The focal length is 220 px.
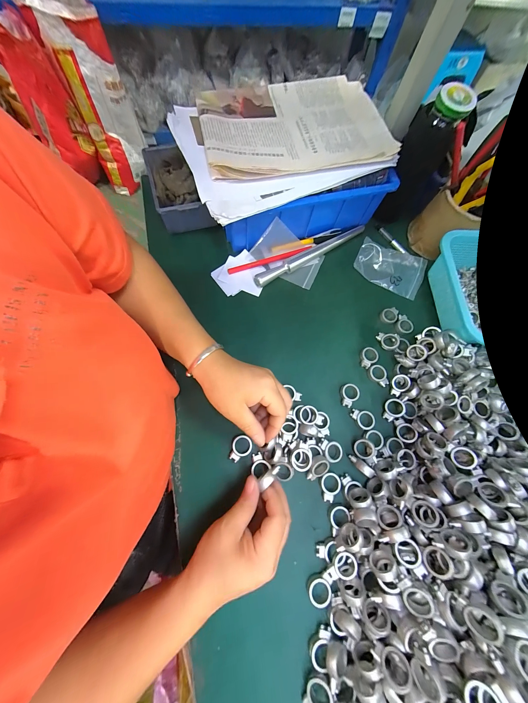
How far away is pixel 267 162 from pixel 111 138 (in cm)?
164.2

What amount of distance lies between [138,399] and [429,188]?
55.9 cm

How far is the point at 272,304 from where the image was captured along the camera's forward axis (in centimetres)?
37.6

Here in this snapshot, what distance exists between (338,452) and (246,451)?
0.12 metres

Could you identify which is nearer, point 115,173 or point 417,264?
point 417,264

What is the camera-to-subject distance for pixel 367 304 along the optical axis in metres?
0.39

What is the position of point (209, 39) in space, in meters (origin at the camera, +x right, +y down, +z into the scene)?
(-0.308, -1.771, 1.274)

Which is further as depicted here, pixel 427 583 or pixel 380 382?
pixel 380 382

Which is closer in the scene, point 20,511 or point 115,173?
point 20,511

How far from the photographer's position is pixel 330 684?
22.4 centimetres

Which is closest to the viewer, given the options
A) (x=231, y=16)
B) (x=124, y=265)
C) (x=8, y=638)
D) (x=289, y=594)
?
(x=8, y=638)

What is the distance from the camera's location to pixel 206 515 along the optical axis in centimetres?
27.1

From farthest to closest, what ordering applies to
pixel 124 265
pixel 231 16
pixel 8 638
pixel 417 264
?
pixel 231 16, pixel 417 264, pixel 124 265, pixel 8 638

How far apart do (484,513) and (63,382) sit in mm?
411

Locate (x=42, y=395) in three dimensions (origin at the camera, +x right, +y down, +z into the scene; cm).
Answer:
(-13.1, 2.6, 13.3)

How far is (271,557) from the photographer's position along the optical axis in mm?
205

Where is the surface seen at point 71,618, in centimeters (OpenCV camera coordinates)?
(-12.8, 17.8, 15.0)

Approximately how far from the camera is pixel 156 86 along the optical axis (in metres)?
1.55

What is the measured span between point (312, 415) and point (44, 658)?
0.938 feet

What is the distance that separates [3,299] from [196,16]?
2.25m

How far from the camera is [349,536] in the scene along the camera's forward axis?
0.27 meters

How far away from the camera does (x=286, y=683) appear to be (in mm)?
237

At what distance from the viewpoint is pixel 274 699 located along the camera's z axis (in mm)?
233
